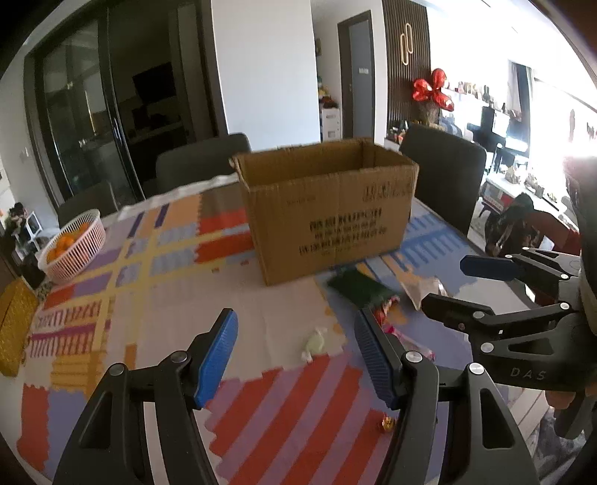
Query: Taking depth into account, what's the distance between point (x=392, y=122) and point (x=429, y=94)? (in centimetres)
Result: About 61.4 cm.
Query: What's the camera's distance to point (x=230, y=289)? (in centimetres)
Result: About 32.6 cm.
Query: Which is nearer to us in this shot, point (x=381, y=341) or point (x=431, y=298)?
Result: Point (x=381, y=341).
Query: Between point (x=392, y=122) and point (x=464, y=201), which is at greater depth?
Result: Point (x=392, y=122).
Query: Distance of point (x=219, y=238) from the lens? (in centimetres)
Result: About 42.4 cm.
Query: Distance of point (x=219, y=238) relative to point (x=230, y=289)? (in centimetres)
Result: About 13.7 cm.
